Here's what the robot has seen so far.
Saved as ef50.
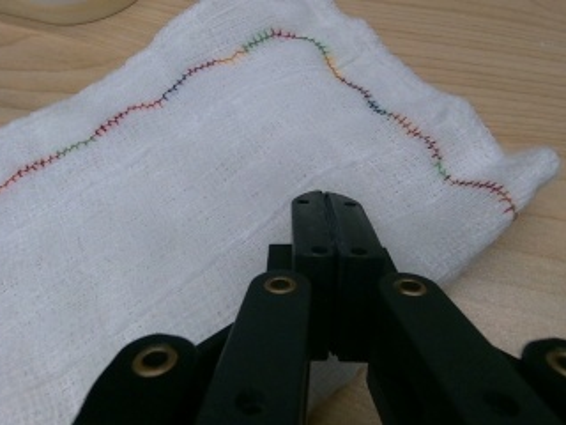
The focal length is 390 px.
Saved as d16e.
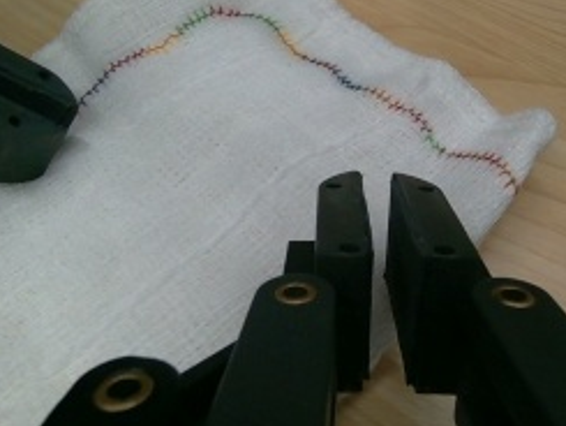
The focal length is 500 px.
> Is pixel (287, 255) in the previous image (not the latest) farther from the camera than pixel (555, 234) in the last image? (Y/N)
N
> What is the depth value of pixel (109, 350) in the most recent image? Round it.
10 cm
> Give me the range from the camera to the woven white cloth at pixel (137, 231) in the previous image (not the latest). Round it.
10 cm
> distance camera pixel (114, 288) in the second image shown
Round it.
11 cm
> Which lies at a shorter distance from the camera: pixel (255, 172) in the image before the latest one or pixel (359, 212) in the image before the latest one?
pixel (359, 212) in the image before the latest one
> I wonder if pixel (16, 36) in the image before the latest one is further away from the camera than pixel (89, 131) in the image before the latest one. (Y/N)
Y
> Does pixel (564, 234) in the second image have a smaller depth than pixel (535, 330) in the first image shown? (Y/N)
N
